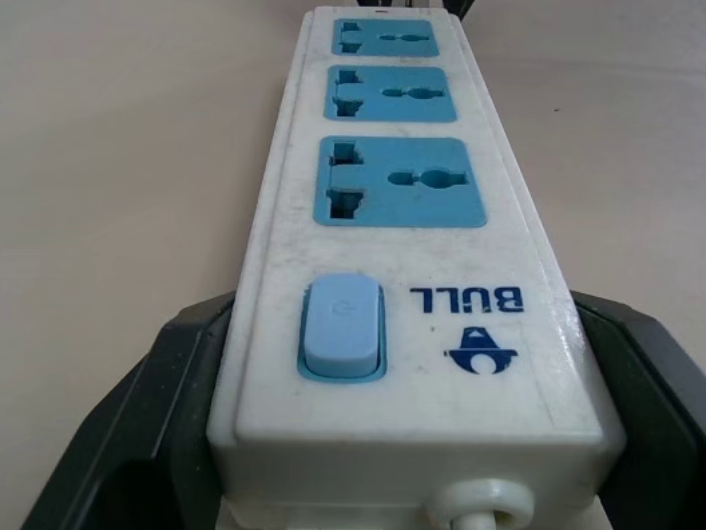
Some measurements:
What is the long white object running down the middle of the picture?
A power strip
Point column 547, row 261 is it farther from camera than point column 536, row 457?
yes
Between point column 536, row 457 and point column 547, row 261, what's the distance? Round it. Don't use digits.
four centimetres
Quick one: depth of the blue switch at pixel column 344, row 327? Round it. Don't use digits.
eight centimetres
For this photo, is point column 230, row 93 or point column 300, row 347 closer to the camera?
point column 300, row 347
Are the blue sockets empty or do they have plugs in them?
Empty
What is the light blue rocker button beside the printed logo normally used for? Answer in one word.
Switching
